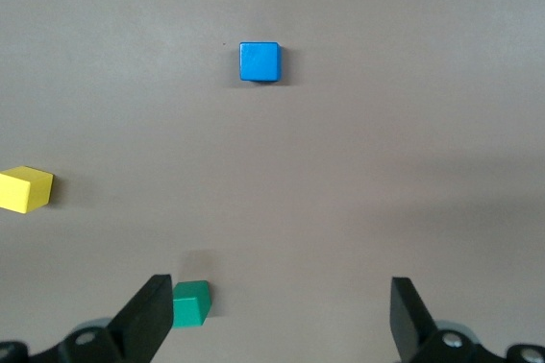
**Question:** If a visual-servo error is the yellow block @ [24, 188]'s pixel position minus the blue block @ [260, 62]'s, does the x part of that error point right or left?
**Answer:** left

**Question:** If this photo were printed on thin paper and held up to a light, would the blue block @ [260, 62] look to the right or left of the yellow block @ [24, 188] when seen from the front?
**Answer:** right

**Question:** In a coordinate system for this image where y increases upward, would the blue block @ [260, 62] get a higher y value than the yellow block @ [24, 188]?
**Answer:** yes

